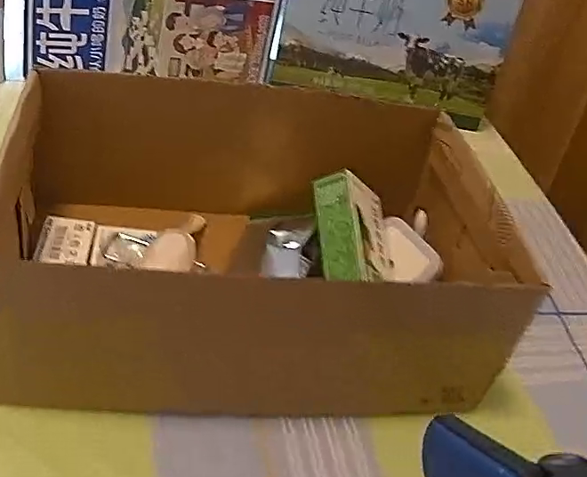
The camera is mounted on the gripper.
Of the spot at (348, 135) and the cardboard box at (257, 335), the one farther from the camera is the spot at (348, 135).
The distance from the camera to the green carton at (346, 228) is four hundred sixty-five millimetres.
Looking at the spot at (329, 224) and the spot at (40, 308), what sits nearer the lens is the spot at (40, 308).
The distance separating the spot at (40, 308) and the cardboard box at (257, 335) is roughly one hundred seventeen millimetres.
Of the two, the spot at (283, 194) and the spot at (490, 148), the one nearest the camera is the spot at (283, 194).
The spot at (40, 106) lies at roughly four hundred fifty-two millimetres from the camera.
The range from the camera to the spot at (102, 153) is five hundred three millimetres.
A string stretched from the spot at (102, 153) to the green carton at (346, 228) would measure one hundred ninety-eight millimetres.
